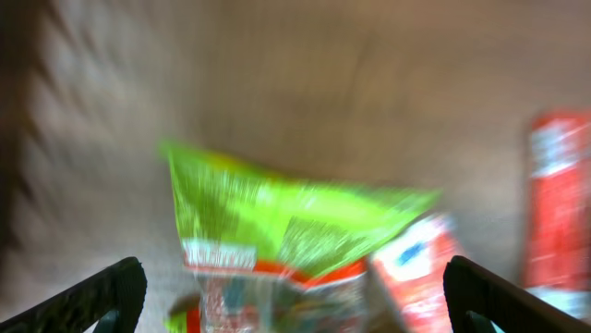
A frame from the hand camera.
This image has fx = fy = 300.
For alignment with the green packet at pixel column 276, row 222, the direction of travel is left.
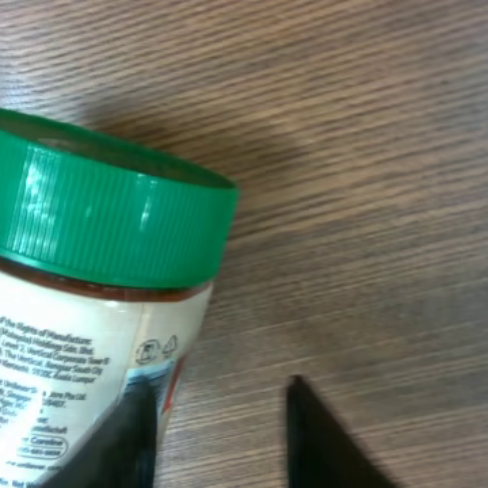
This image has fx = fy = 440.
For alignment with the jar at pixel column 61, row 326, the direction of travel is left.
